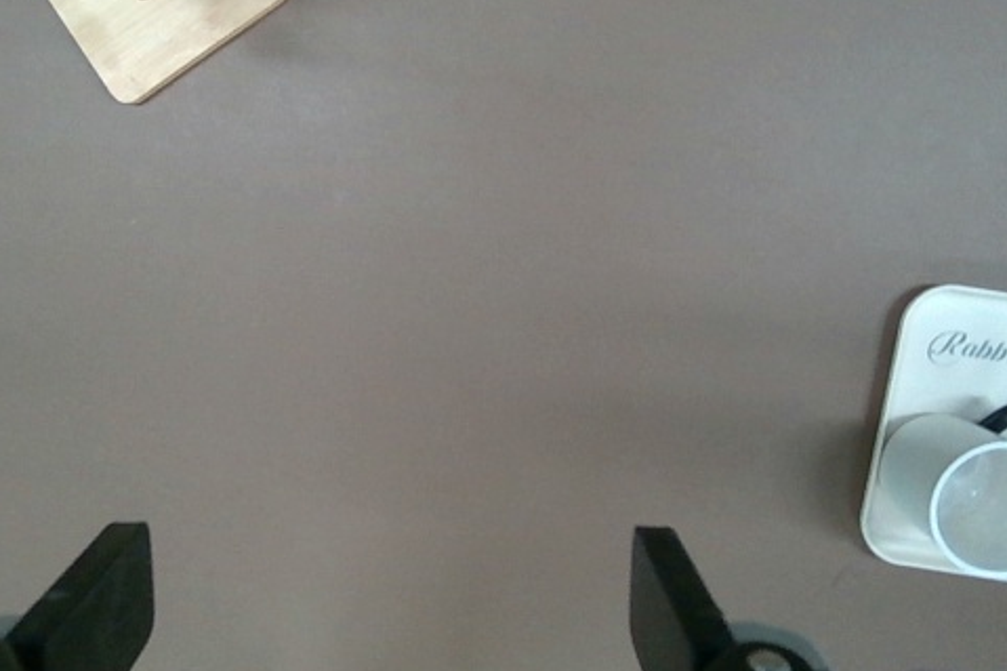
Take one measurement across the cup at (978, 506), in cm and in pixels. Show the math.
Real size ≈ 10.3 cm
Endpoints: (970, 422), (985, 574)
Apparent size = √((985 − 970)² + (574 − 422)²) = 153 px
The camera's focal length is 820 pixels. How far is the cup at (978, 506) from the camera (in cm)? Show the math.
Distance = focal length × real size / apparent size = 820 × 10.3 / 153 = 55.2 cm
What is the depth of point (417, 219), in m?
0.63
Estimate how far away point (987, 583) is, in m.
0.64
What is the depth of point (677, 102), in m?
0.61
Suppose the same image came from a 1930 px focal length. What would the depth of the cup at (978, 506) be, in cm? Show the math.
Distance = focal length × real size / apparent size = 1930 × 10.3 / 153 = 129.9 cm
